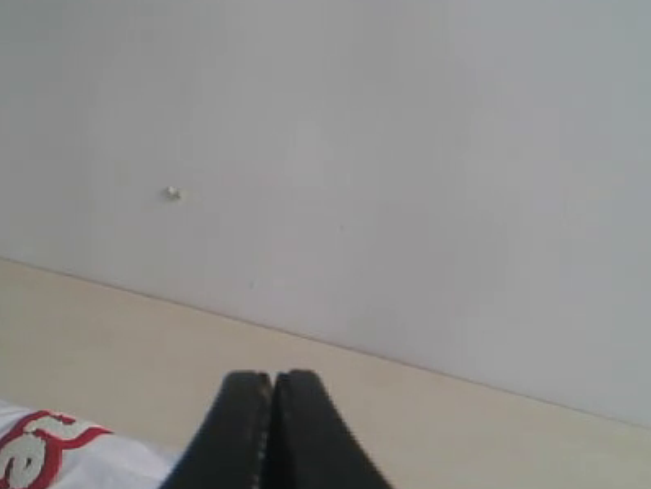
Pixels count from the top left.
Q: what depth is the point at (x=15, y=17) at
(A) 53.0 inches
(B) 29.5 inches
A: B
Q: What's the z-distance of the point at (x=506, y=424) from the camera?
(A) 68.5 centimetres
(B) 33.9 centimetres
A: A
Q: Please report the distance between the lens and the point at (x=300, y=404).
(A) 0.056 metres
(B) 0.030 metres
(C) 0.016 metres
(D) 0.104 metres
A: D
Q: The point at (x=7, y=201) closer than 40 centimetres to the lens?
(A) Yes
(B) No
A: B
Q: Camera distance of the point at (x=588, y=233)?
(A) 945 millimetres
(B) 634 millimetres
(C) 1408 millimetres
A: B
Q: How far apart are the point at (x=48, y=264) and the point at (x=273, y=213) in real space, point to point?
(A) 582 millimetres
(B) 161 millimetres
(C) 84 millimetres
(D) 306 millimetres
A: D
